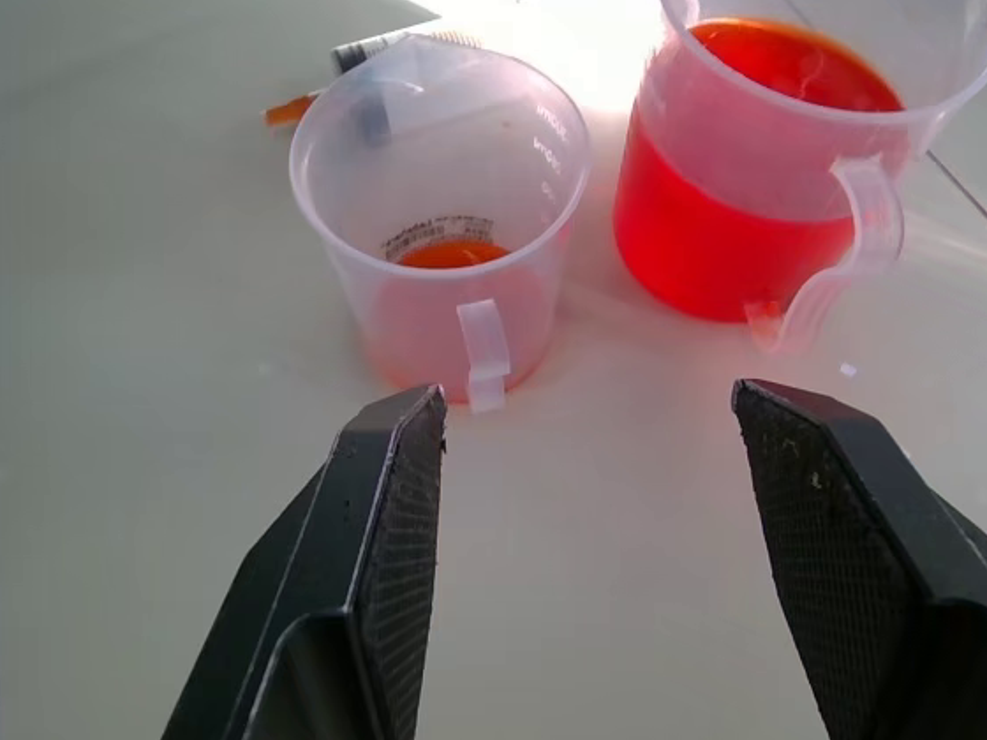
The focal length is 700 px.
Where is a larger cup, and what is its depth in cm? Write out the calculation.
Position in the image: (441, 143)
Edges: (389, 377), (465, 47)
Apparent size = √((465 − 389)² + (377 − 47)²) = 339 px
Real size ≈ 10.5 cm
Depth = focal length × real size ÷ apparent size = 700 × 10.5 ÷ 339 = 21.7 cm
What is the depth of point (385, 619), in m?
0.07
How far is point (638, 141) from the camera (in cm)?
22.6
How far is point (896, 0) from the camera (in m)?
0.22
